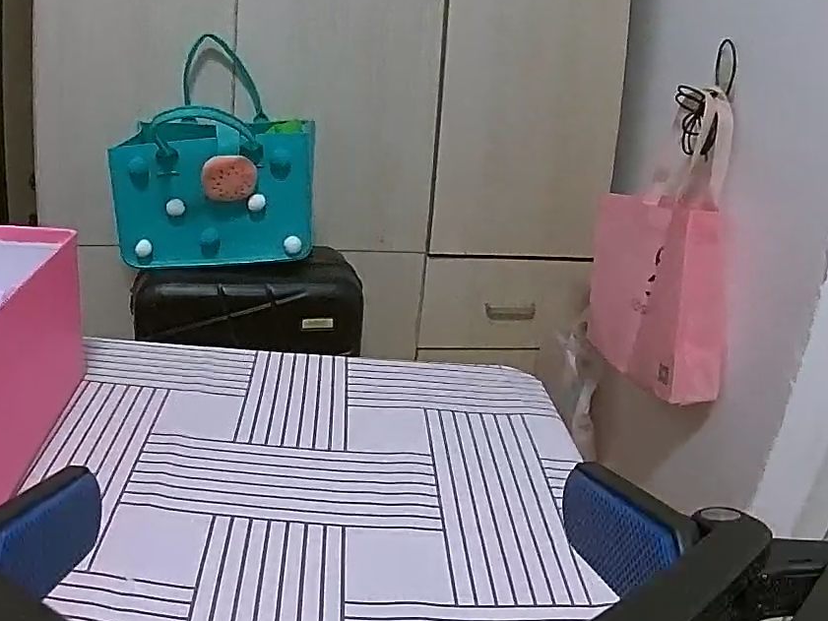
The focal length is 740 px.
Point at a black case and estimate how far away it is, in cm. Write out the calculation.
Position in the image: (247, 300)
Opposite edges: (131, 290), (364, 303)
Span in pixels = sqrt((364 - 131)^2 + (303 - 290)^2) = 233 px
Real span: about 35.7 cm
Distance from the camera = focal length * real span / span in pixels = 740 * 35.7 / 233 = 113.4 cm
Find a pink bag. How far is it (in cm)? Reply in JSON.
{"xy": [661, 295], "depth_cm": 96.4}
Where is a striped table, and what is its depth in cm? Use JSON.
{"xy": [321, 512], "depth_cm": 40.6}
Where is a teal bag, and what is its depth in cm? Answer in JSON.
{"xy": [213, 192], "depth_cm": 105.7}
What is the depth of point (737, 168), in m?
0.88
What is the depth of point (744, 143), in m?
0.87
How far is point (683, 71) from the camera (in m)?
1.05
